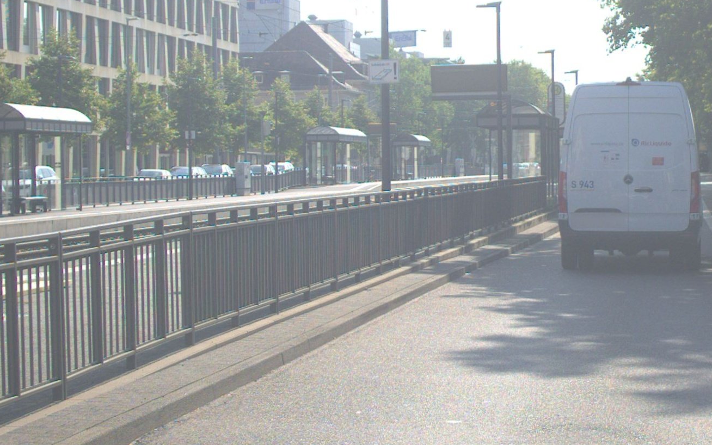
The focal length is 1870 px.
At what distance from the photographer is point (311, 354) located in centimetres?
1401

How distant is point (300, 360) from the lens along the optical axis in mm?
13601

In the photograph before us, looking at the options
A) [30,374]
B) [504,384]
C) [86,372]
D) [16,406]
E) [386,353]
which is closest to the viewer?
[16,406]

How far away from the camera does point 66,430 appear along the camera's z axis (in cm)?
970

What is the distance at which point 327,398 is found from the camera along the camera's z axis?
38.9 feet

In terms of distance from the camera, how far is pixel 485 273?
987 inches

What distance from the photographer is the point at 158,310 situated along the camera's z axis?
12.3 m

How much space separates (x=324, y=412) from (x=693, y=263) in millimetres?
15334

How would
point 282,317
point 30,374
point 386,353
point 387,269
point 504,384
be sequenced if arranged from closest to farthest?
point 30,374 → point 504,384 → point 386,353 → point 282,317 → point 387,269

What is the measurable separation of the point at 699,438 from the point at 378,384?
9.16ft

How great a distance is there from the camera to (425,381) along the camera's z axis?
1296 cm

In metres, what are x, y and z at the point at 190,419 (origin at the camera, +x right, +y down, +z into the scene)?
(-0.94, 1.12, 10.72)

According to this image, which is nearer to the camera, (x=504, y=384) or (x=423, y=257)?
(x=504, y=384)

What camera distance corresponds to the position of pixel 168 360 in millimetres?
12651

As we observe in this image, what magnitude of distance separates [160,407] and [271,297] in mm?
4926

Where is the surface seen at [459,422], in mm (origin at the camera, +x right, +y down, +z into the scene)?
(608, 1165, 10918)

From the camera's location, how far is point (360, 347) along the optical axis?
49.4 ft

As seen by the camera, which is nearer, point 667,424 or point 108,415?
point 108,415

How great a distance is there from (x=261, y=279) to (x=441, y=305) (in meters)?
4.58

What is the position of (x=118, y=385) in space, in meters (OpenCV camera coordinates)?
(-1.44, 0.98, 11.35)

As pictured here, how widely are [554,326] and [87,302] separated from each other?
23.4 feet

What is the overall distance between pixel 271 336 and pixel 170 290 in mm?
2123

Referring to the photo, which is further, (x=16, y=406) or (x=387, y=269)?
(x=387, y=269)
